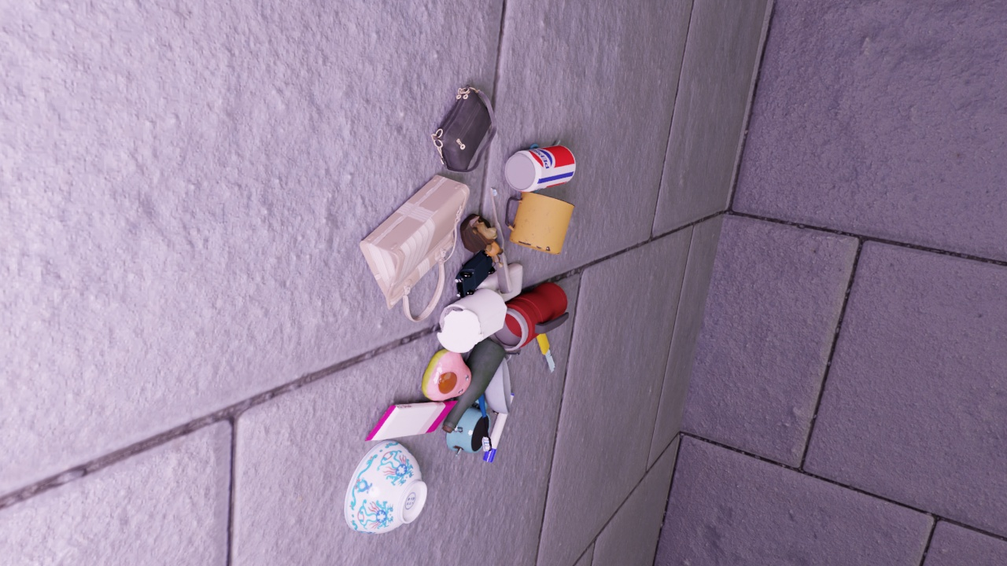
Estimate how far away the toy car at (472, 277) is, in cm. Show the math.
Edges: (457, 292), (492, 257)
True span across the line of sight ≈ 8.1 cm
Span in the image = sqrt((492 - 457)^2 + (292 - 257)^2) = 49 px
Focal length ≈ 720 px
Depth = focal length * true span / span in the image = 720 * 8.1 / 49 = 119.0 cm
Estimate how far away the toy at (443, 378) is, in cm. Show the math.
Edges: (443, 348), (443, 401)
True span across the line of sight ≈ 8.5 cm
Span in the image = 401 - 348 = 53 px
Depth = focal length * true span / span in the image = 720 * 8.5 / 53 = 115.5 cm
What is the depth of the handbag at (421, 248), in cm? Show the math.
Edges: (445, 177), (406, 317)
True span across the line of sight ≈ 21.1 cm
Span in the image = sqrt((445 - 406)^2 + (317 - 177)^2) = 145 px
Depth = focal length * true span / span in the image = 720 * 21.1 / 145 = 104.8 cm
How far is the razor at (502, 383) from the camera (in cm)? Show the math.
Edges: (506, 353), (505, 415)
True span across the line of sight ≈ 12.1 cm
Span in the image = sqrt((506 - 505)^2 + (415 - 353)^2) = 62 px
Depth = focal length * true span / span in the image = 720 * 12.1 / 62 = 140.5 cm
